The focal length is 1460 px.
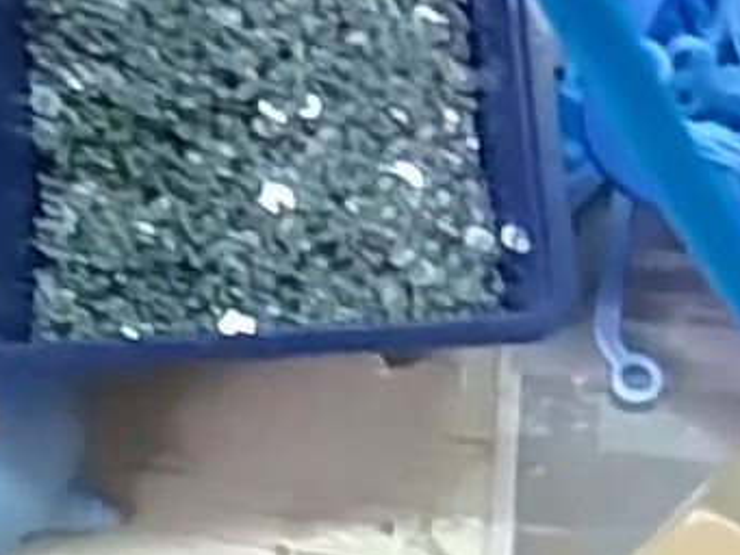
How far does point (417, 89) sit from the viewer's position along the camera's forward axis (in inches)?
15.30

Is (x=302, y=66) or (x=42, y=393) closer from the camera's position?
(x=42, y=393)

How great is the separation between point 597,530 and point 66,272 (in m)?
0.149

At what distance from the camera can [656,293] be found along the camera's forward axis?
403 millimetres

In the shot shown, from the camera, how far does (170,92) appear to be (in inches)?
15.27

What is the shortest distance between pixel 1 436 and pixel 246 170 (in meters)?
0.095

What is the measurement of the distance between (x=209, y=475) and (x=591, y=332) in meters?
0.108

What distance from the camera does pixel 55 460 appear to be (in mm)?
358

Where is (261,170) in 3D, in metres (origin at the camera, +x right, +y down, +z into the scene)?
(-0.028, -0.028, 0.389)

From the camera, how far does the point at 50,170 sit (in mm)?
377

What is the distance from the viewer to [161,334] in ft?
1.209

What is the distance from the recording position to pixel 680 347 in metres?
0.395

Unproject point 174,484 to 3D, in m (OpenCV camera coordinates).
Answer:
(-0.050, 0.053, 0.369)

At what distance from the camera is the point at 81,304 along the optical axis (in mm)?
359

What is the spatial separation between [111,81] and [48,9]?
2.4cm

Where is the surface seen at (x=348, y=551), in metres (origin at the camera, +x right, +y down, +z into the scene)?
(-0.005, 0.069, 0.364)

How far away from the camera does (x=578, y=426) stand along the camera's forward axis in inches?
15.02

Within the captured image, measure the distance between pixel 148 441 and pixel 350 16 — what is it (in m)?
0.124

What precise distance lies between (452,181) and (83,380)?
10.5cm
